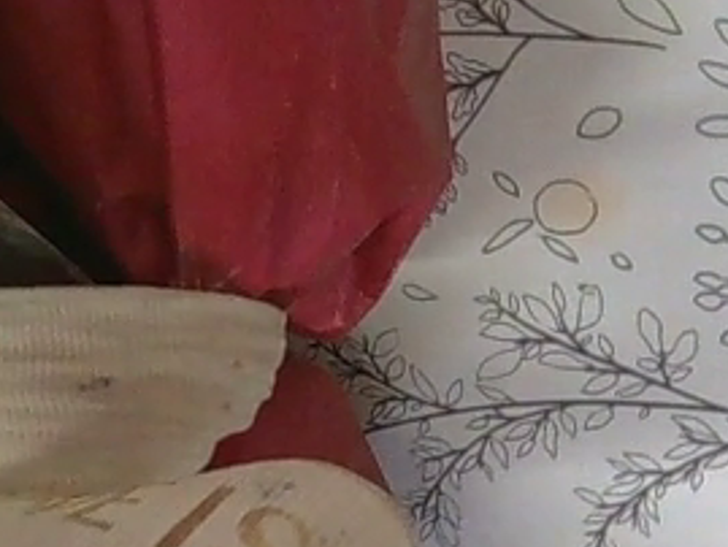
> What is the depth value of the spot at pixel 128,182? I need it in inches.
roughly 4.5 inches
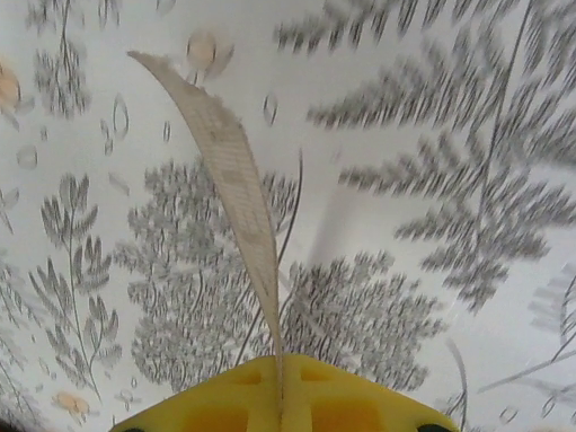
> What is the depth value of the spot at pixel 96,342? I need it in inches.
roughly 6.8 inches
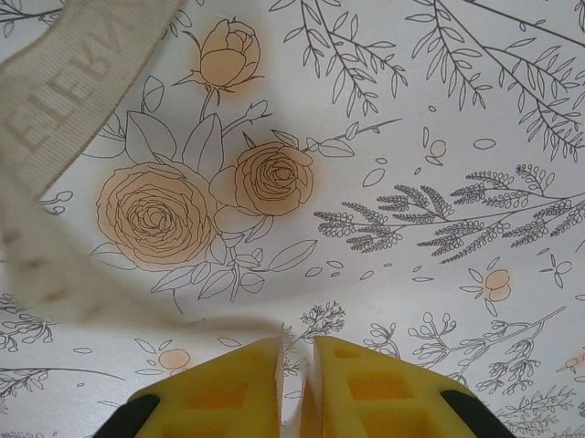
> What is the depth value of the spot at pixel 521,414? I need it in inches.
roughly 7.5 inches
